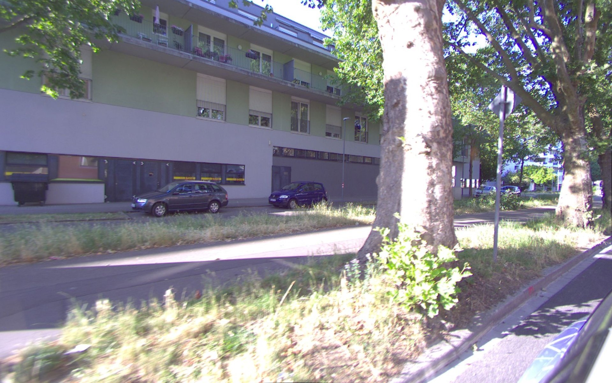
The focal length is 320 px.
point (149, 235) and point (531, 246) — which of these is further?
point (531, 246)

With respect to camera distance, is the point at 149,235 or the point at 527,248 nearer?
the point at 149,235

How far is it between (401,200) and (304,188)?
550 inches

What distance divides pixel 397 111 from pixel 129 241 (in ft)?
17.5

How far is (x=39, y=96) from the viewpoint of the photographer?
1514 cm

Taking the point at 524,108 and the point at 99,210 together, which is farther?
the point at 524,108

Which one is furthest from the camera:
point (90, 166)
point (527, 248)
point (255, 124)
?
point (255, 124)

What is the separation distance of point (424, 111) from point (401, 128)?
0.32 m

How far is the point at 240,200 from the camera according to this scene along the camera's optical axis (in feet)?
66.1

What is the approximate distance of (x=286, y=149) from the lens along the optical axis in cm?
2639

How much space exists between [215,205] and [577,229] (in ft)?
43.8

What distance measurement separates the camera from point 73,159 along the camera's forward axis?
52.9 feet

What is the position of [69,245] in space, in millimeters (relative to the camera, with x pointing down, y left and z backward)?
(940, 3942, -5364)

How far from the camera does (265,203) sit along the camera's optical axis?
61.6 feet

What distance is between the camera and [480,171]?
47984 millimetres

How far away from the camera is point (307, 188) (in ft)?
61.3

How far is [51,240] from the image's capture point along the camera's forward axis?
18.4ft

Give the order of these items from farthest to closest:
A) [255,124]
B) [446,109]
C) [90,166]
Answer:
1. [255,124]
2. [90,166]
3. [446,109]

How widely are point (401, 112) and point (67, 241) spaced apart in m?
5.85

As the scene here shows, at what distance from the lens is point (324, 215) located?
30.9ft

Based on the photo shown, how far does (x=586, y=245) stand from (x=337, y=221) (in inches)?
242

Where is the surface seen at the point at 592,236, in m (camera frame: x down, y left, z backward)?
(1.28, -8.01, -8.71)

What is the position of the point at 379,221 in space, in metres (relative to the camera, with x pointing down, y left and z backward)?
(0.41, -1.00, -4.08)
